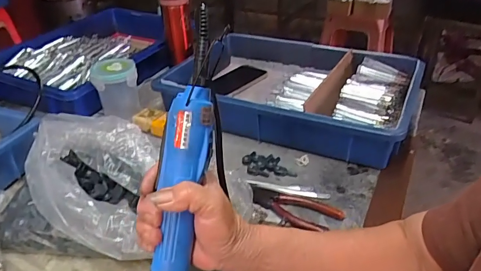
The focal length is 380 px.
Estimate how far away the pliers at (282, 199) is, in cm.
51.1
